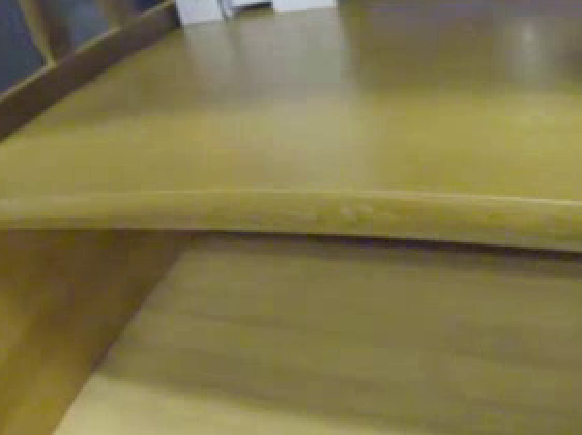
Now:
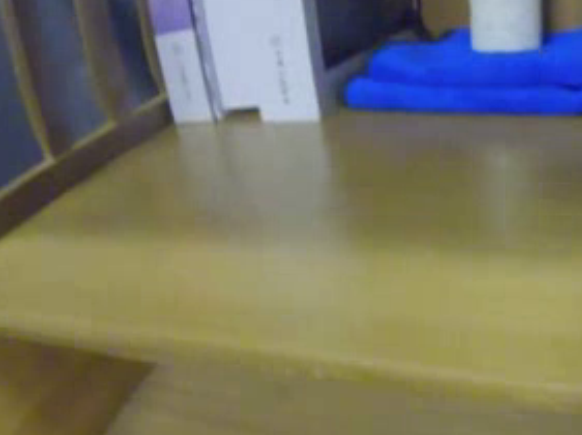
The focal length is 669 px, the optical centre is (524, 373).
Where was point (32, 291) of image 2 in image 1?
[32, 177]
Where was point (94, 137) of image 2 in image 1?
[97, 41]
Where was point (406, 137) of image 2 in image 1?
[430, 15]
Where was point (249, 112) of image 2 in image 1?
[261, 7]
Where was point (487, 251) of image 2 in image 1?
[531, 96]
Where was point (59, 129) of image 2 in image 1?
[60, 37]
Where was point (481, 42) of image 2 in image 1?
out of view
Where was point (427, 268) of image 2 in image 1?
[466, 112]
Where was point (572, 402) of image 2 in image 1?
out of view
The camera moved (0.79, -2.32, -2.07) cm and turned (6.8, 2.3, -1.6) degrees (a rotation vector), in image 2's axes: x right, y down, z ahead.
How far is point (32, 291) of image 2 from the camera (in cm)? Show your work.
Same point in image 1: (32, 177)
Lens distortion: too large to triangulate
Depth: about 18.8 cm
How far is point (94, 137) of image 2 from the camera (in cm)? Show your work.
Same point in image 1: (97, 41)
Lens distortion: too large to triangulate
Depth: about 26.8 cm
